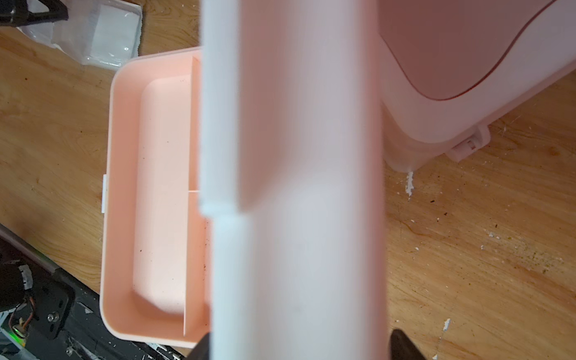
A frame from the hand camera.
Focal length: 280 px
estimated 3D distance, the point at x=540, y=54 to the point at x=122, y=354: 20.3 inches
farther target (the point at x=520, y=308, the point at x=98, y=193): the point at x=98, y=193
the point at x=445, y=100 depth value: 6.0 inches
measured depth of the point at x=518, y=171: 10.4 inches
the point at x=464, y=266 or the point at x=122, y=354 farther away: the point at x=122, y=354
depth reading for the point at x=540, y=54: 5.6 inches
